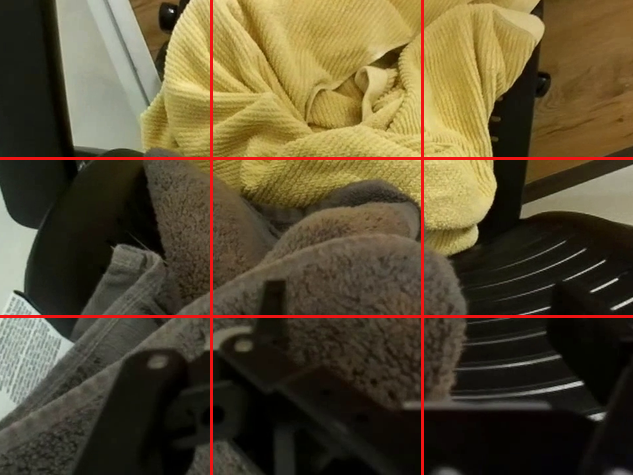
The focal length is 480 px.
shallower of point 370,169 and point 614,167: point 370,169
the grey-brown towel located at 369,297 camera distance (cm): 16.1
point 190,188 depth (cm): 33.8
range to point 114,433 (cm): 8.7
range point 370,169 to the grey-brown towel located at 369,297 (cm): 27.8
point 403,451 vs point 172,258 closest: point 403,451
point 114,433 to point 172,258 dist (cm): 20.9
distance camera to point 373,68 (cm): 54.0
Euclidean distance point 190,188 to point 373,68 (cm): 29.6
